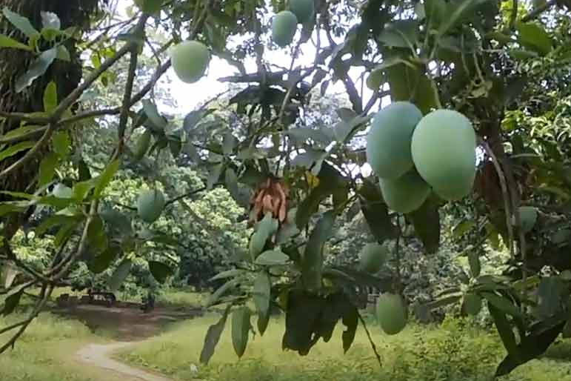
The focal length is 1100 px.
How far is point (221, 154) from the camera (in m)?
2.646
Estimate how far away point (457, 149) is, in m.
1.271
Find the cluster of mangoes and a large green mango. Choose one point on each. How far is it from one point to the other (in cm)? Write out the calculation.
Cluster of mangoes: at (421, 155), depth ≈ 127.0 cm
Large green mango: at (446, 153), depth ≈ 125.5 cm
Difference in the image plane ≈ 2.7 cm
Depth difference = 127.0 − 125.5 = 1.5 cm
Total distance = √(difference in the image plane² + depth difference²) = √(2.7² + 1.5²) = 3.1 cm
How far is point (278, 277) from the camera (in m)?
2.207
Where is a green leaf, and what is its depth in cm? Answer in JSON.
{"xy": [316, 251], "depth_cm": 194.5}
